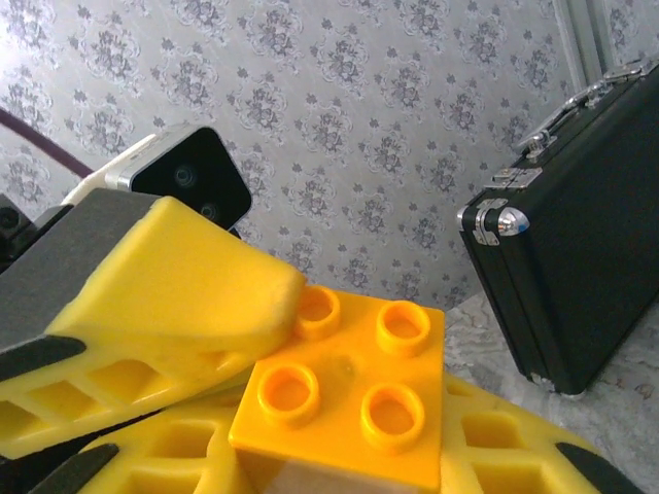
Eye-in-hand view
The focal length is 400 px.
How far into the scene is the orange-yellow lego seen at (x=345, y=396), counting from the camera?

It's roughly 6.3 cm from the lens.

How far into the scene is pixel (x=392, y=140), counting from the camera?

It's roughly 53.4 cm from the lens.

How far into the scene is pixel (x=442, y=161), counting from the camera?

It's roughly 55.6 cm from the lens.

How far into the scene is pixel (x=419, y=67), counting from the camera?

It's roughly 51.0 cm from the lens.

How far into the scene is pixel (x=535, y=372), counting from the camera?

It's roughly 37.8 cm from the lens.

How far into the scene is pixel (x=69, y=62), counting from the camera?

It's roughly 44.1 cm from the lens.

